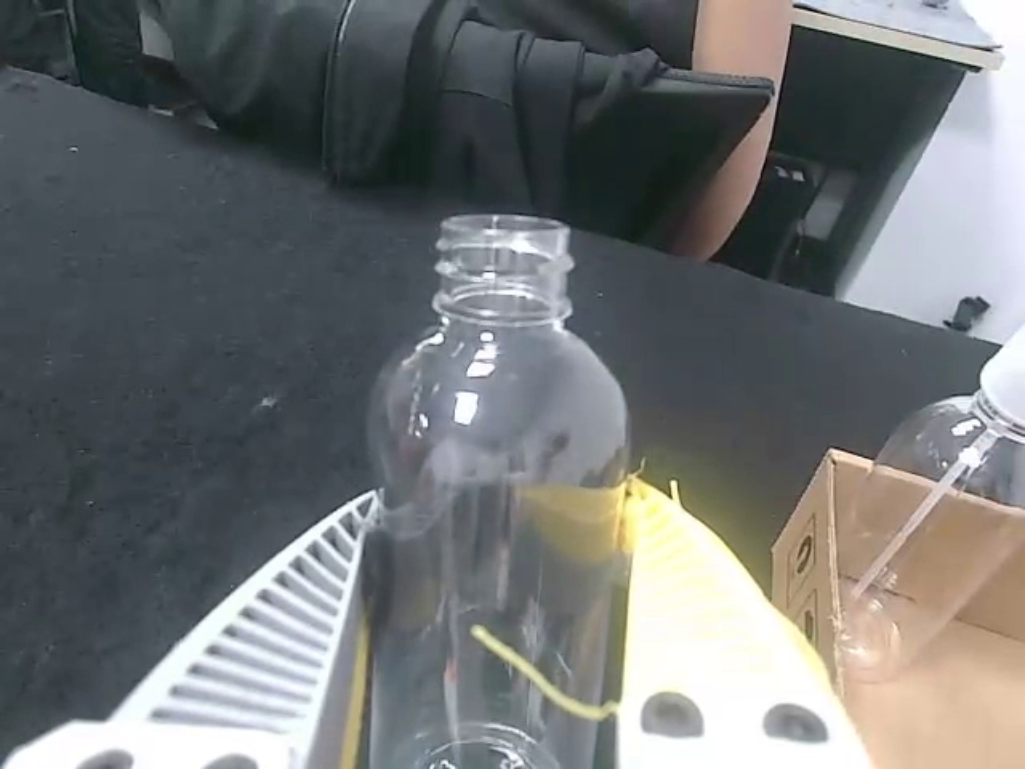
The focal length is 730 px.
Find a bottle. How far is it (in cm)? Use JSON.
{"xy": [500, 452], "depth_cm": 9.8}
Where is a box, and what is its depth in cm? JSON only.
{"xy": [952, 712], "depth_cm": 23.0}
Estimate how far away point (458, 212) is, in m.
0.441
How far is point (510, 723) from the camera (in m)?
0.104
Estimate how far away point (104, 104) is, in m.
0.477
